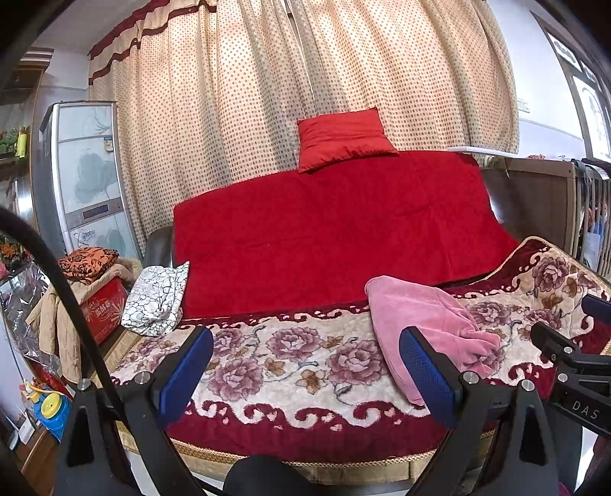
the point at column 141, row 344 camera range (cm): 65.6
distance camera to the floral cover seen at column 298, row 367 (cm): 47.3
farther object (the point at column 362, row 289 | the garment seen at column 427, row 327): point at column 362, row 289
